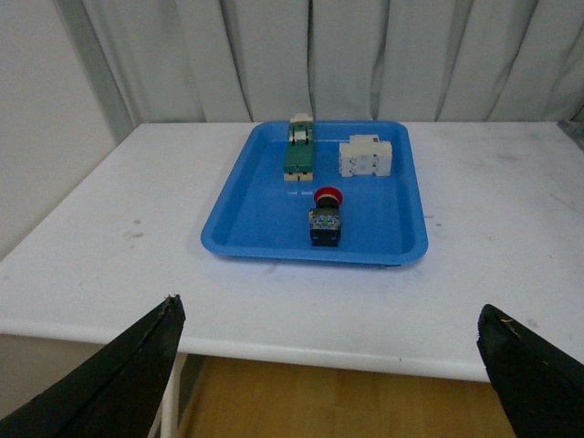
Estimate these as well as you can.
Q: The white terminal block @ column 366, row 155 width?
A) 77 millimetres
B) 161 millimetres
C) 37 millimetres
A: A) 77 millimetres
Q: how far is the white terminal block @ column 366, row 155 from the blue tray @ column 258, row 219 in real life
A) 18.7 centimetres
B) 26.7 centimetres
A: A) 18.7 centimetres
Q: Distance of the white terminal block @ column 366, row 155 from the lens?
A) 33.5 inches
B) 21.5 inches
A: B) 21.5 inches
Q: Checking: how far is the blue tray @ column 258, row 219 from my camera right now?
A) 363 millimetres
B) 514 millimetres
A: B) 514 millimetres
